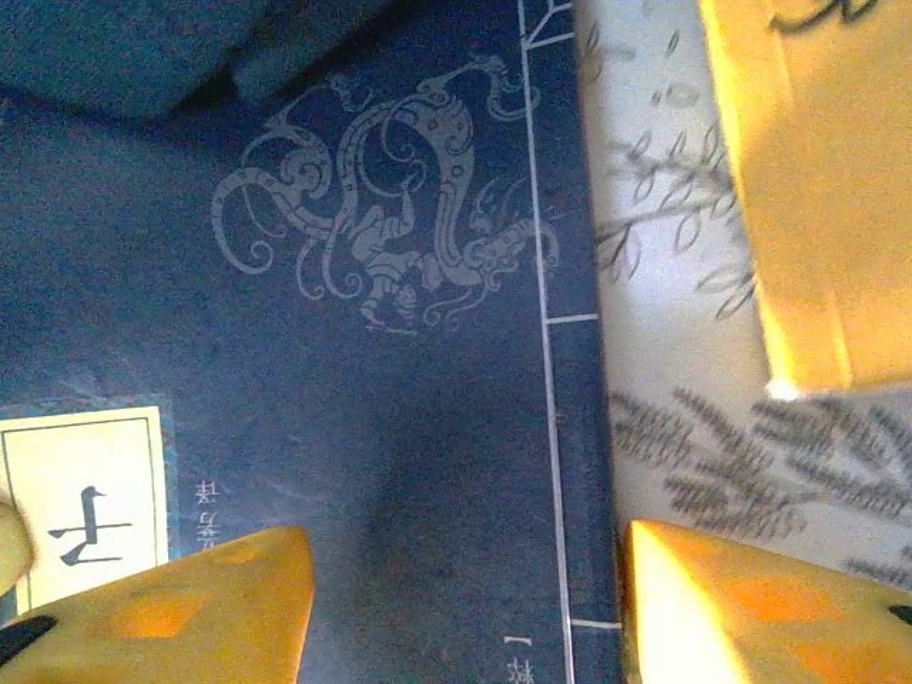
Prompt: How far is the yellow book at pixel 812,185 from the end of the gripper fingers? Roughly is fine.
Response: ~8 centimetres

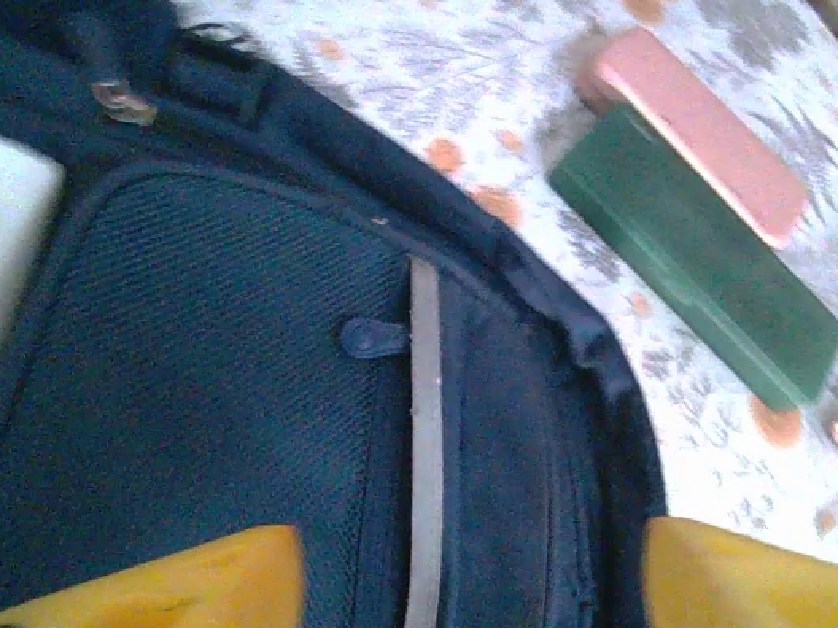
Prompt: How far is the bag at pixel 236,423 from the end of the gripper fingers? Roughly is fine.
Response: ~11 centimetres

